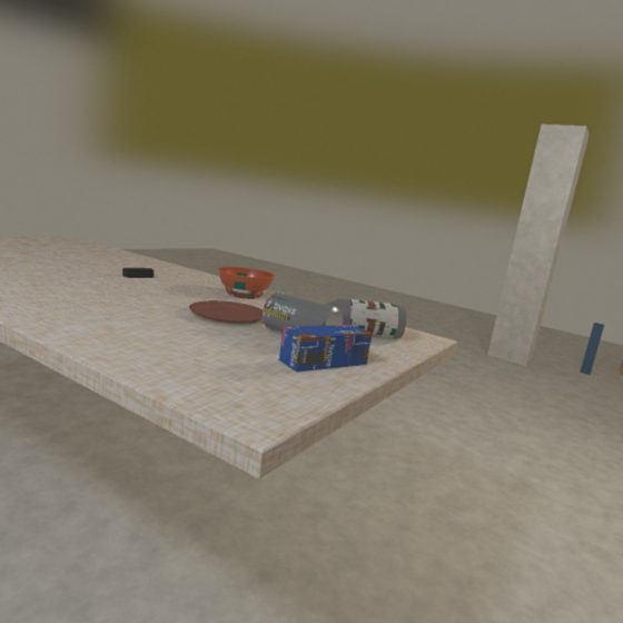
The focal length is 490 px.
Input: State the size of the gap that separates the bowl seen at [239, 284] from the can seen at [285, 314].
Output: 7 in
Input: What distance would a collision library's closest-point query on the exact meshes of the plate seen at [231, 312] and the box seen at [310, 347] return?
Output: 6 in
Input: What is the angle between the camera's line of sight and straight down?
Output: 77 deg
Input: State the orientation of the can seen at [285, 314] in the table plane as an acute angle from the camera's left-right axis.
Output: 33 deg
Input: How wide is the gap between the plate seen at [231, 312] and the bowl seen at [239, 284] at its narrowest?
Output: 3 in
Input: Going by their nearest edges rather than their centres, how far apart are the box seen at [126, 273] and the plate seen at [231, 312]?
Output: 10 in
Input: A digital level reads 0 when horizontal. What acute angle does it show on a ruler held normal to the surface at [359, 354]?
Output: 0 deg
